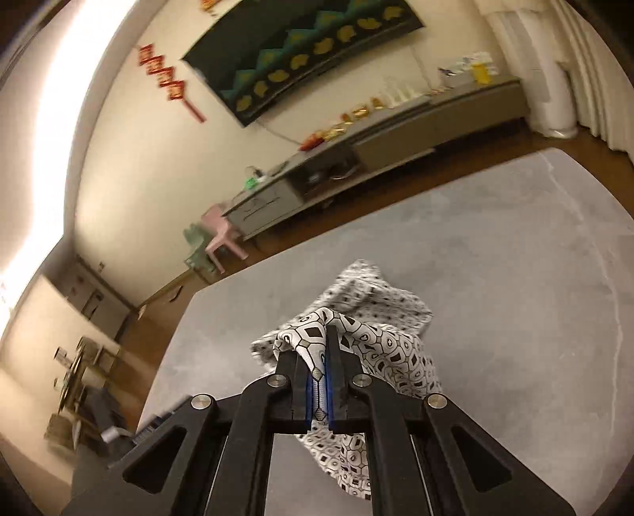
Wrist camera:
nearest pick (the spot at pixel column 302, row 136, the grey table @ column 515, row 278):
grey table @ column 515, row 278
the spot at pixel column 360, row 395 observed depth (inches):
3
est. distance the spot at pixel column 201, row 304 to the grey table @ column 515, row 278 (inches):
39
